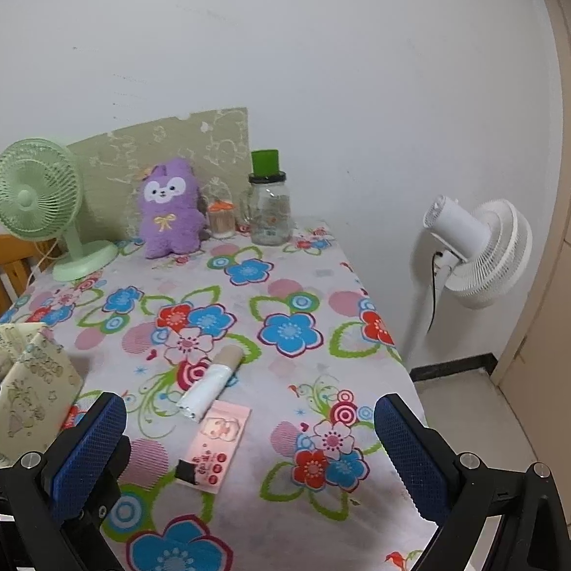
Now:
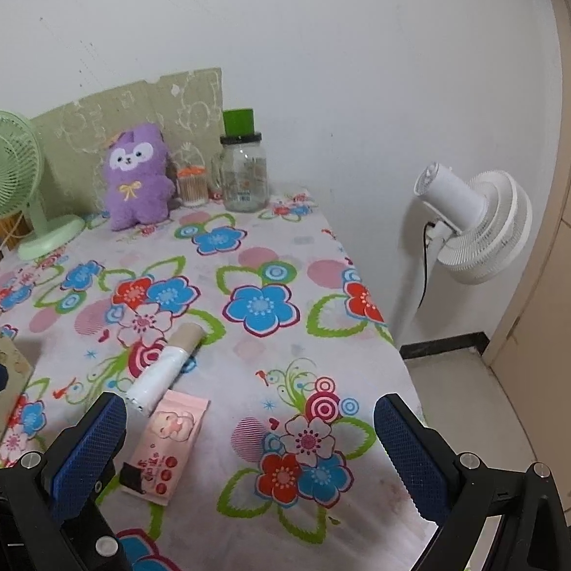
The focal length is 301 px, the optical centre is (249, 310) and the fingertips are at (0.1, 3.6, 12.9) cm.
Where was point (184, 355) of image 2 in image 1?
[229, 372]
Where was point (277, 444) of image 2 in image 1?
[308, 443]
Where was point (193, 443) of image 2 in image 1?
[239, 442]
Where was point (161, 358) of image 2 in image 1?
[207, 374]
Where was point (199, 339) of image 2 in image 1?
[240, 359]
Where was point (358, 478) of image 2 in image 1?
[373, 469]
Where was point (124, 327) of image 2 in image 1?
[170, 347]
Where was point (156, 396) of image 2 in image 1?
[206, 405]
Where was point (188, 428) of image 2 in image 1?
[235, 430]
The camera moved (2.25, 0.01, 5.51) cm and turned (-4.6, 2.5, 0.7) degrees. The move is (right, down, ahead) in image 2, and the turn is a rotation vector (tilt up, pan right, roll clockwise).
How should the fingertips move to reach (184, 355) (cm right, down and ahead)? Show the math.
In image 1: (229, 372)
Lens distortion: small
With the camera's turn undone = (229, 372) rotated by (4.6, -2.5, -0.7) degrees = (217, 348)
Parallax in x = 217 − 184 = 33 px
Pixels from centre = 217 − 249 = -32 px
Depth = (focal length × move right − pixels from centre × move ahead) / parallax = (301 × 2.25 − (-32) × 5.51) / 33 = (677.25 − (-176.32)) / 33 = 853.57 / 33 = 25.9 cm
Right of the camera = (x − centre x) × depth / focal length = (184 − 249) × 25.9 / 301 = -5.6 cm
Down from the camera = (y − centre y) × depth / focal length = (355 − 310) × 25.9 / 301 = 3.9 cm
From the fingertips = (right, down, depth) − fingertips = (-5.6, 3.9, 25.9) − (0.1, 3.6, 12.9) = (-5.7, 0.3, 13.0) cm
Between the fingers? no
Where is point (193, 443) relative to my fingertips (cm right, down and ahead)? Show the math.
In image 1: (239, 442)
Lens distortion: too large to triangulate
Depth by eye ≈ 20.7 cm
Right of the camera ≈ -4.1 cm
Down from the camera ≈ 10.0 cm
From the fingertips = (right, down, depth) − fingertips = (-4.1, 10.0, 20.7) − (0.1, 3.6, 12.9) = (-4.2, 6.4, 7.8) cm
Between the fingers? no
